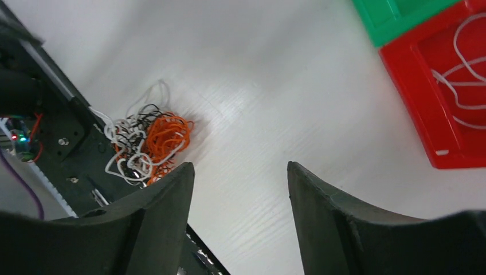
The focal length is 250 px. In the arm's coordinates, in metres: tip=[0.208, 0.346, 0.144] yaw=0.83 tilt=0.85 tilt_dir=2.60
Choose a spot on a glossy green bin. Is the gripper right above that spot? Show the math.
Glossy green bin: pixel (390, 16)
Going straight down, the gripper lands at: (266, 146)
Offset right in the picture ≈ 0.108 m
Offset up in the picture ≈ 0.112 m
Picture right, in the arm's axes = (cos(yaw), sin(yaw)) = (cos(0.83), sin(0.83)) = (0.675, 0.738)
Picture up, in the arm's axes = (-sin(yaw), cos(yaw)) = (-0.738, 0.675)
Move = offset right × picture right + offset up × picture up = 0.108 × (0.675, 0.738) + 0.112 × (-0.738, 0.675) = (-0.010, 0.155) m
New position = tip + move = (0.208, 0.346) + (-0.010, 0.155) = (0.198, 0.501) m
Length of the move = √((-0.010)² + 0.155²) = 0.155 m
Lined up (within 0.02 m)? 0.155 ≥ 0.02, so no
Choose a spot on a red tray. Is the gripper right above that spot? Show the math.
Red tray: pixel (429, 91)
Going straight down, the gripper lands at: (266, 146)
Offset right in the picture ≈ 0.139 m
Offset up in the picture ≈ 0.051 m
Picture right, in the arm's axes = (cos(yaw), sin(yaw)) = (cos(0.83), sin(0.83)) = (0.675, 0.738)
Picture up, in the arm's axes = (-sin(yaw), cos(yaw)) = (-0.738, 0.675)
Move = offset right × picture right + offset up × picture up = 0.139 × (0.675, 0.738) + 0.051 × (-0.738, 0.675) = (0.056, 0.137) m
New position = tip + move = (0.208, 0.346) + (0.056, 0.137) = (0.264, 0.483) m
Length of the move = √(0.056² + 0.137²) = 0.148 m
Lined up (within 0.02 m)? 0.148 ≥ 0.02, so no
